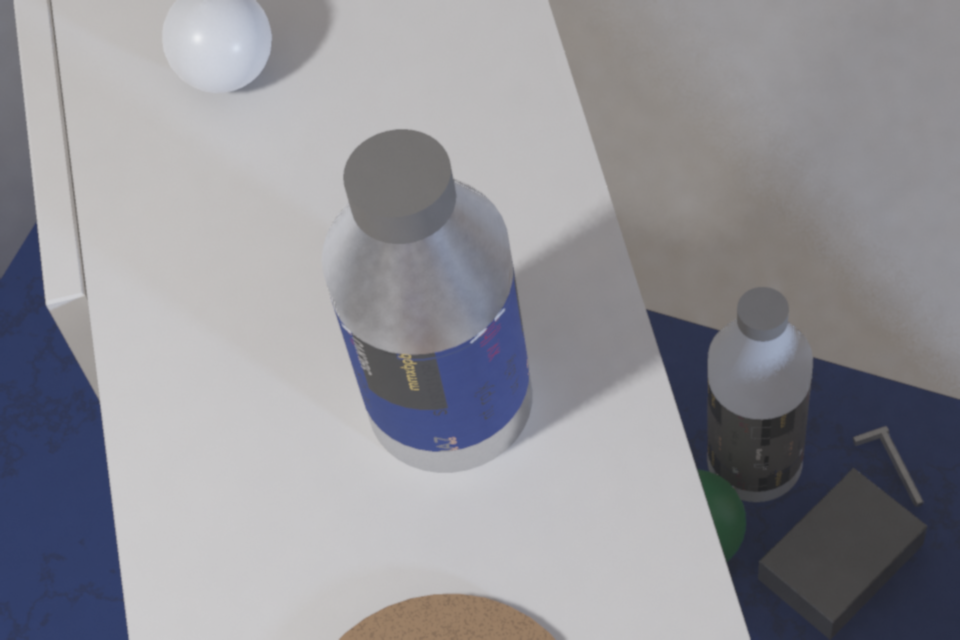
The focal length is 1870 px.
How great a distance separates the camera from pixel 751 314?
1.09m

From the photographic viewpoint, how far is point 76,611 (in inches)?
49.00

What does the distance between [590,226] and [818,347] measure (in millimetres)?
1610

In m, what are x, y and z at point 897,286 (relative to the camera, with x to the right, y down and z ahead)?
(0.503, -0.040, 2.252)

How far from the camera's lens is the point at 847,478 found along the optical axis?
1.21 meters

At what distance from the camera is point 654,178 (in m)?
2.37

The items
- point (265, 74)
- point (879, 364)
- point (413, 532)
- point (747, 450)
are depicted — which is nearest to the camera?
point (413, 532)

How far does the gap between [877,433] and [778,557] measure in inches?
4.91

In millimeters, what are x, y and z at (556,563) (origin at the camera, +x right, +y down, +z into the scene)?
(24, 76, 586)

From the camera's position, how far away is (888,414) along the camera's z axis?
1.26 m

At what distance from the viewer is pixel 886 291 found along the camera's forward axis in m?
2.25

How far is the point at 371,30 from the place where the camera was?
709mm

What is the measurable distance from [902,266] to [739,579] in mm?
1135

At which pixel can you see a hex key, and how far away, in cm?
(894,459), 123.7 cm

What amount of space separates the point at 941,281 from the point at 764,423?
1174mm

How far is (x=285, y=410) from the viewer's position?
0.62 meters

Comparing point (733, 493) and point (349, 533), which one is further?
point (733, 493)

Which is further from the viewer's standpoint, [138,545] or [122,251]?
[122,251]
